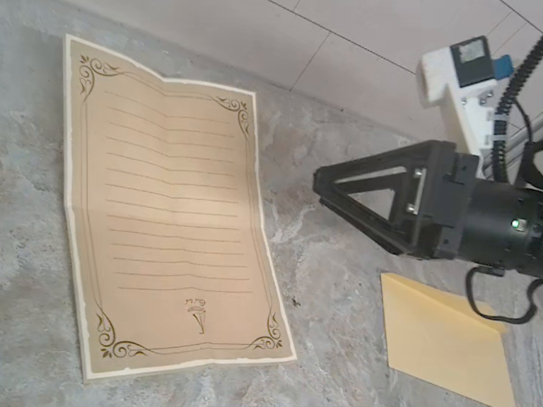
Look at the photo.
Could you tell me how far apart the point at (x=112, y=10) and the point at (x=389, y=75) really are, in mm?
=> 372
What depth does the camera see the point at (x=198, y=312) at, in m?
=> 0.382
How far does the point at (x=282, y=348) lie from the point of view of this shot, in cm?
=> 40.9
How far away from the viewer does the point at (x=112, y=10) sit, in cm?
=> 53.8
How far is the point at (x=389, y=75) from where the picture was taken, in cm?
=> 70.7
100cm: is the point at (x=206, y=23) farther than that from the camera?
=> No
